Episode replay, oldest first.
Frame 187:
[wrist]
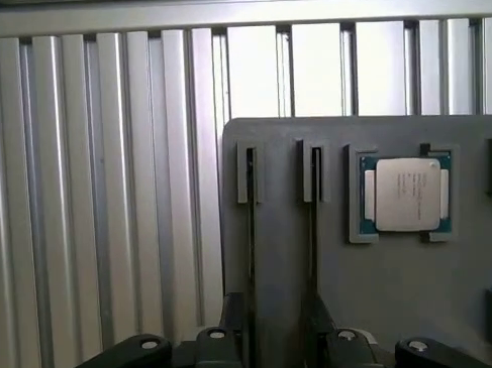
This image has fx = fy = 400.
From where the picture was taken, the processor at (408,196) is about 229mm away.
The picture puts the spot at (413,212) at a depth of 229mm.
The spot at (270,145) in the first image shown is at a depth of 243mm.
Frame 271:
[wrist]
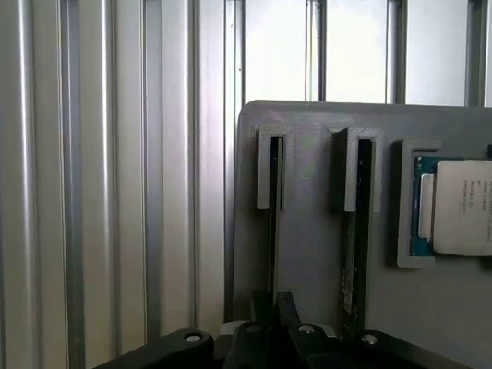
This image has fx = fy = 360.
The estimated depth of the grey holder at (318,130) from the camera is 172mm.
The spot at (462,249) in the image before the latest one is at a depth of 244mm.
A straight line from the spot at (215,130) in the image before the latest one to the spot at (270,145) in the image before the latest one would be 36mm long.
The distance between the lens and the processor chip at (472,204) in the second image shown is 158mm.
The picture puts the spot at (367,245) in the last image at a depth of 147mm.
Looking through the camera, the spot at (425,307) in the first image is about 244mm away.
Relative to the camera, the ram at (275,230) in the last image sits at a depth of 159mm.
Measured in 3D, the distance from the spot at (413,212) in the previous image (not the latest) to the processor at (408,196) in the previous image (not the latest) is 10mm.
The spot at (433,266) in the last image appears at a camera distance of 172mm.
